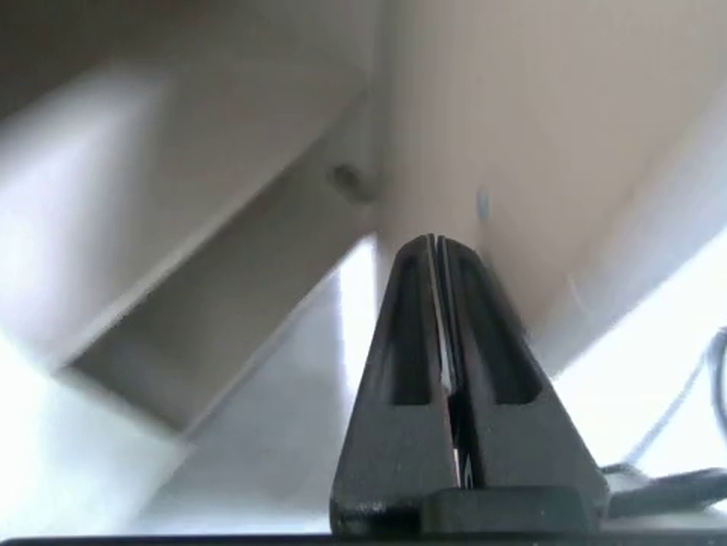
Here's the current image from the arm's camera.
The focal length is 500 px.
Question: What's the distance to the spot at [317, 446] from the camera position? Roughly is fine. Answer in a sentence.
Answer: The distance between the lens and the spot at [317, 446] is 0.72 m.

Question: Give the depth of the spot at [324, 405] relative to the camera. Roughly is fine. Answer in a sentence.
Answer: In this image, the depth of the spot at [324, 405] is roughly 0.74 m.

Question: How far off is the spot at [259, 476] from whoever took this picture? Roughly is fine. Answer in a sentence.
Answer: The spot at [259, 476] lies at roughly 0.70 m from the camera.

Question: What is the true 3D distance from the spot at [326, 466] to the spot at [259, 476]? Roughly is fine. Answer in a sentence.
Answer: Going straight from the spot at [326, 466] to the spot at [259, 476] covers 0.09 m.

Question: Compute the depth of the spot at [326, 466] in camera coordinates. Roughly is fine. Answer in a sentence.
Answer: Along the camera's viewing axis, the spot at [326, 466] is 0.72 m out.

Question: Estimate how far from the lens the spot at [326, 376] is. Roughly is fine. Answer in a sentence.
Answer: The camera sees the spot at [326, 376] at a depth of 0.76 m.

Question: Please report the distance between the lens and the spot at [244, 434]. Roughly is fine. Answer in a sentence.
Answer: The spot at [244, 434] lies at roughly 0.71 m from the camera.

